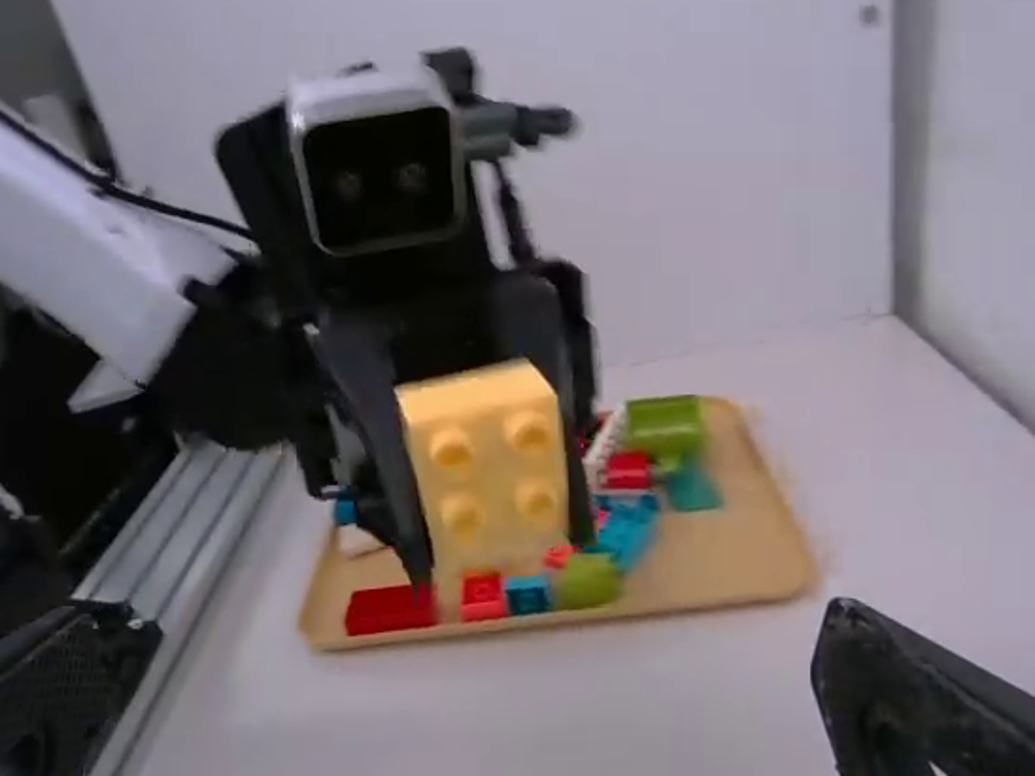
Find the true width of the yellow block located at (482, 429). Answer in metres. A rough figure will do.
0.03 metres
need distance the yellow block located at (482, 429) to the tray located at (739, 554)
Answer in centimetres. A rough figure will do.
45 centimetres
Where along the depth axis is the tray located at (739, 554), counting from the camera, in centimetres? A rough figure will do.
53 centimetres
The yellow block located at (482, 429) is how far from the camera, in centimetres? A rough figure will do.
15 centimetres
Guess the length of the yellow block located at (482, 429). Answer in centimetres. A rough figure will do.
4 centimetres
